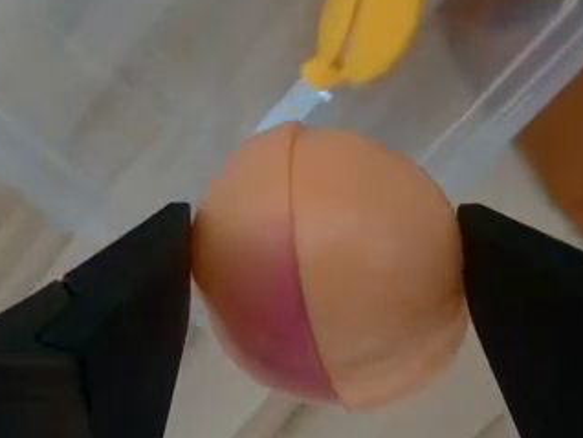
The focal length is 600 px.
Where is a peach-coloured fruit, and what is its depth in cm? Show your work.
Location: (325, 231)
Endpoints: (303, 396), (360, 138)
Apparent span = sqrt((360 - 303)^2 + (396 - 138)^2) = 264 px
Physical span: about 4.4 cm
Distance from the camera = focal length * physical span / apparent span = 600 * 4.4 / 264 = 10.0 cm
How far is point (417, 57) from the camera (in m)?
0.229
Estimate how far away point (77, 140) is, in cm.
23.1
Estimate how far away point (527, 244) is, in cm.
8.6
